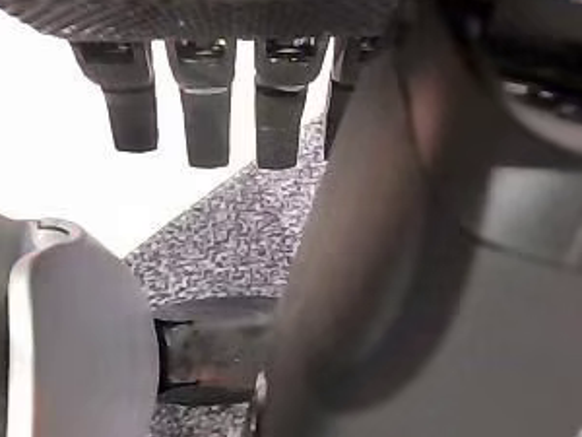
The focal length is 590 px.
Estimate the camera's range to pixel (429, 303). In millimetres, please. Digits only.
62
Estimate the camera's range to pixel (32, 288). In millimetres, please. Digits only.
127
Estimate the camera's range to pixel (6, 169). In millimetres, please. Digits only.
436
Estimate the camera's range to pixel (18, 352). In millimetres, please. Digits only.
122
Estimate the camera's range to pixel (125, 121). In millimetres, please. Digits only.
143
Estimate the camera's range to pixel (74, 239). In millimetres, please. Digits only.
154
What's the spatial distance between pixel (6, 169) and pixel (136, 189)? In millimetres, please. Digits only.
102
